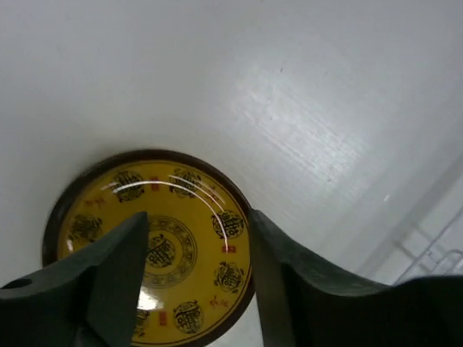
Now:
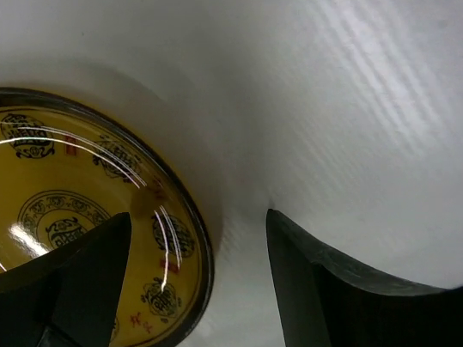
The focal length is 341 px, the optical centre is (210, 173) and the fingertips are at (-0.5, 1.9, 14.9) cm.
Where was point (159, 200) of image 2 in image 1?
[215, 202]
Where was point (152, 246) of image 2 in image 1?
[214, 239]
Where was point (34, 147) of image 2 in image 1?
[131, 192]
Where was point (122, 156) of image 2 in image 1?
[188, 180]
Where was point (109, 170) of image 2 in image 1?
[180, 193]
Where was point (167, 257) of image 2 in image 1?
[226, 242]
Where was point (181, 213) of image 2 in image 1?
[231, 204]
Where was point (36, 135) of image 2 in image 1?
[132, 182]
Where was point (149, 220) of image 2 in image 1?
[210, 219]
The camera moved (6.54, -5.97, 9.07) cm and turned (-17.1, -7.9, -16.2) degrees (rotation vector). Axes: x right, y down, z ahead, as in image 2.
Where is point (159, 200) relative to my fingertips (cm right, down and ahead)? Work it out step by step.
Match in image 1: (215, 202)
Lens distortion: small
Corrected for the turn = (215, 202) rotated by (17.1, 7.9, 16.2) degrees = (269, 107)
Shift in x = 269 - 159 = 110 px
Pixels from centre = 269 - 210 = 59 px
Depth = (focal length * move right - pixels from centre * move ahead) / shift = (341 * 6.54 - 59 * 9.07) / 110 = (2230.14 - 535.13) / 110 = 1695.01 / 110 = 15.4 cm
Right of the camera = (x - centre x) * depth / focal length = (159 - 210) * 15.4 / 341 = -2.3 cm
Down from the camera = (y - centre y) * depth / focal length = (200 - 173) * 15.4 / 341 = 1.2 cm
From the fingertips = (right, down, depth) - fingertips = (-2.3, 1.2, 15.4) - (-0.5, 1.9, 14.9) = (-1.8, -0.7, 0.5) cm
If I closed now, would that point be between the fingertips? maybe
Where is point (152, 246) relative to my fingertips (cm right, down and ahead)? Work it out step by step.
Match in image 1: (214, 239)
Lens distortion: small
Corrected for the turn = (214, 239) rotated by (17.1, 7.9, 16.2) degrees = (257, 143)
Shift in x = 257 - 152 = 105 px
Pixels from centre = 257 - 210 = 47 px
Depth = (focal length * move right - pixels from centre * move ahead) / shift = (341 * 6.54 - 47 * 9.07) / 105 = (2230.14 - 426.29) / 105 = 1803.85 / 105 = 17.2 cm
Right of the camera = (x - centre x) * depth / focal length = (152 - 210) * 17.2 / 341 = -2.9 cm
Down from the camera = (y - centre y) * depth / focal length = (246 - 173) * 17.2 / 341 = 3.7 cm
From the fingertips = (right, down, depth) - fingertips = (-2.9, 3.7, 17.2) - (-0.5, 1.9, 14.9) = (-2.4, 1.8, 2.3) cm
If I closed now, would that point be between the fingertips? no
